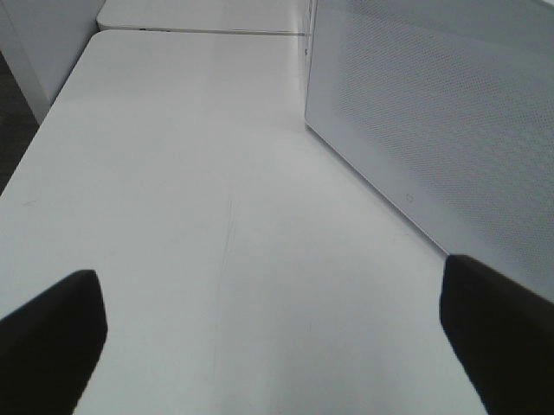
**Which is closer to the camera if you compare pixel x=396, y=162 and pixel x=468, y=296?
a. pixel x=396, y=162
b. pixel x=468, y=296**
b. pixel x=468, y=296

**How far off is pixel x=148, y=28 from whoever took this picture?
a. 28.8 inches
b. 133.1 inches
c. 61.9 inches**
a. 28.8 inches

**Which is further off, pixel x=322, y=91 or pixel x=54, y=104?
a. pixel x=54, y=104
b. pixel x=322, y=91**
a. pixel x=54, y=104

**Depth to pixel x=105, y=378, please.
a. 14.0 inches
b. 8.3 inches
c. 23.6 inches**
a. 14.0 inches

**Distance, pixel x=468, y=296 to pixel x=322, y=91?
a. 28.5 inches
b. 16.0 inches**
b. 16.0 inches

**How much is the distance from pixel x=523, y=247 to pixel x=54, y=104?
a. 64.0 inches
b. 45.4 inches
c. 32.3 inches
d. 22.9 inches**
d. 22.9 inches

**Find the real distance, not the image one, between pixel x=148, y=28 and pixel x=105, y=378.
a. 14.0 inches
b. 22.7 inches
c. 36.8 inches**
b. 22.7 inches

